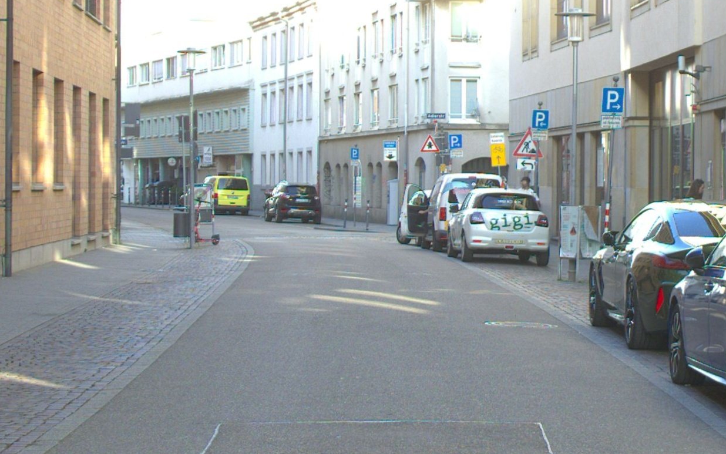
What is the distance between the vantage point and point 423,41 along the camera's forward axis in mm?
72872

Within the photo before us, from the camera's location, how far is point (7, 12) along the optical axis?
30555 mm

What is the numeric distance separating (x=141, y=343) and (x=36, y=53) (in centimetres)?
1526

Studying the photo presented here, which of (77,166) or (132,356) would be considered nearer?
(132,356)

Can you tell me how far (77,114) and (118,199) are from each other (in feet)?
23.5

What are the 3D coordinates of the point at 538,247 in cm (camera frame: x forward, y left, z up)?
(3972, -347, -41)

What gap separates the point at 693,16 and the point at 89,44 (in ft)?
41.3

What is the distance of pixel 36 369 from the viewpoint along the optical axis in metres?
16.7

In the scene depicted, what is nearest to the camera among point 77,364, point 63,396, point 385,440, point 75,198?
point 385,440

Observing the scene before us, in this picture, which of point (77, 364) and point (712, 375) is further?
point (77, 364)

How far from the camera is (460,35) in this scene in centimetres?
6912

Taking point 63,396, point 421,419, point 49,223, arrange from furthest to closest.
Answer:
point 49,223 > point 63,396 > point 421,419

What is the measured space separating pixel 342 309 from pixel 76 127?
59.8 ft

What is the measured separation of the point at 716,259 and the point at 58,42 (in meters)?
23.7

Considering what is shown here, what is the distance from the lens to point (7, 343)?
19.3 meters

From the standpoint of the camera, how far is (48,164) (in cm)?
3515

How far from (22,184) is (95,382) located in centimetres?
1705

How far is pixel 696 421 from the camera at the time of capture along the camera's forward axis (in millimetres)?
12993

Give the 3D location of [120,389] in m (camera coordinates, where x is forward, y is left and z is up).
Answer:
(14.99, 1.80, -1.19)

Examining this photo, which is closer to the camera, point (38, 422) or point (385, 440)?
point (385, 440)

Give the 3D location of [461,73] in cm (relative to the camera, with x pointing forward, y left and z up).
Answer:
(6917, -338, 526)

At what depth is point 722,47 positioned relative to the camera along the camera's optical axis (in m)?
33.8

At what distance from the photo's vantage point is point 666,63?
3977cm
